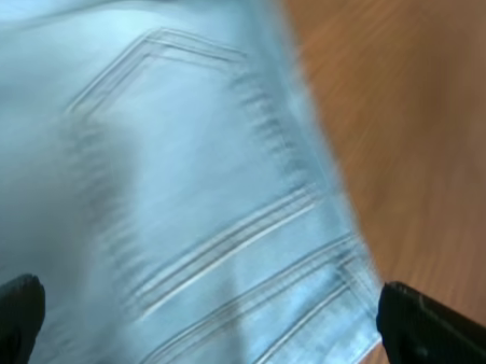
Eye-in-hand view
Say the depth of the sky-blue garment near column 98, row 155. [centimetres] Tell me briefly.
Roughly 19 cm.
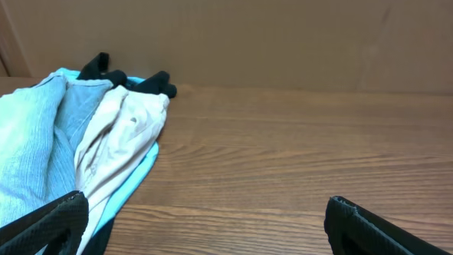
Say the depth of the black garment near column 103, row 235. [centimetres] Tell me briefly.
Roughly 26 cm.
